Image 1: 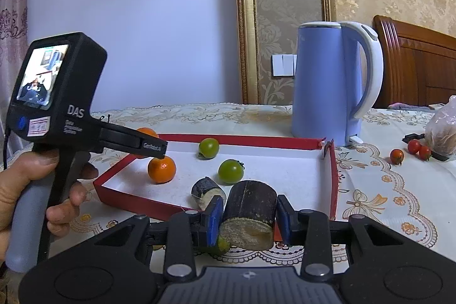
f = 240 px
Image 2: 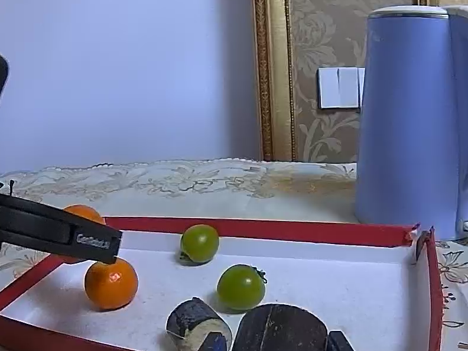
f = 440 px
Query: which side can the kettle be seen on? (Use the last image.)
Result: Right.
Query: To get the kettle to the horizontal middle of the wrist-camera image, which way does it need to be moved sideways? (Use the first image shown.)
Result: Left.
